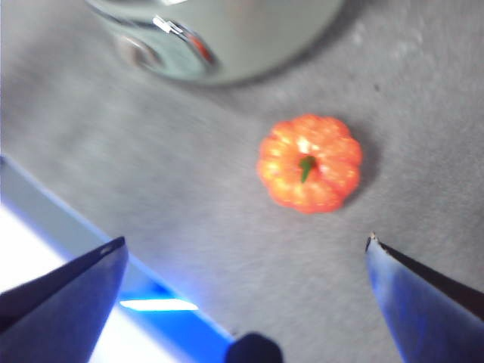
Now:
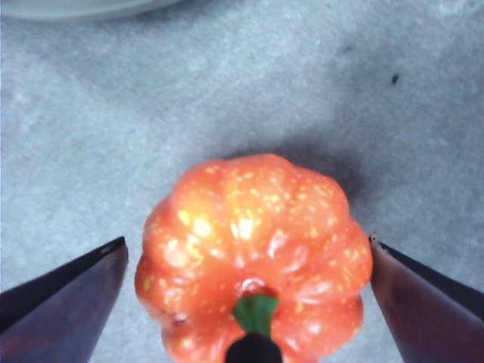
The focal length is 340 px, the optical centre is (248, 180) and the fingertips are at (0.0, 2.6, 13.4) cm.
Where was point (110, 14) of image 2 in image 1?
[244, 81]
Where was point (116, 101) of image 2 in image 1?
[246, 114]
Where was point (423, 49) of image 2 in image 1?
[389, 72]
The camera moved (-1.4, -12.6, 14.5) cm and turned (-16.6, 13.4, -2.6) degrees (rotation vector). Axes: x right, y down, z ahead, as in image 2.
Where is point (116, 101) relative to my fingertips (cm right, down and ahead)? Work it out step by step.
In image 1: (246, 114)
Lens distortion: small
With the camera's turn undone = (246, 114) rotated by (16.6, -13.4, 2.6) degrees = (166, -4)
Shift in y = -4 - 101 = -105 px
Pixels from centre = -4 - 180 = -184 px
Depth = (focal length * move down - pixels from centre * move ahead) / shift = (340 * (-12.6) - (-184) * 14.5) / (-105) = (-4284 - (-2668)) / (-105) = -1616 / (-105) = 15.4 cm
Right of the camera = (x - centre x) * depth / focal length = (116 - 248) * 15.4 / 340 = -6.0 cm
Down from the camera = (y - centre y) * depth / focal length = (101 - 180) * 15.4 / 340 = -3.6 cm
Offset = (right, down, depth) - fingertips = (-6.0, -3.6, 15.4) - (0.0, 2.6, 13.4) = (-6.0, -6.2, 2.0) cm
Between the fingers? no
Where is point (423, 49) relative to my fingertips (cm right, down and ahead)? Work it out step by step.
In image 1: (389, 72)
Lens distortion: small
With the camera's turn undone = (389, 72) rotated by (16.6, -13.4, 2.6) degrees = (322, -32)
Shift in x = 322 - 423 = -101 px
Pixels from centre = 322 - 248 = 74 px
Depth = (focal length * move right - pixels from centre * move ahead) / shift = (340 * (-1.4) - 74 * 14.5) / (-101) = (-476 - 1073) / (-101) = -1549 / (-101) = 15.3 cm
Right of the camera = (x - centre x) * depth / focal length = (423 - 248) * 15.3 / 340 = 7.9 cm
Down from the camera = (y - centre y) * depth / focal length = (49 - 180) * 15.3 / 340 = -5.9 cm
Offset = (right, down, depth) - fingertips = (7.9, -5.9, 15.3) - (0.0, 2.6, 13.4) = (7.9, -8.5, 1.9) cm
Between the fingers? no
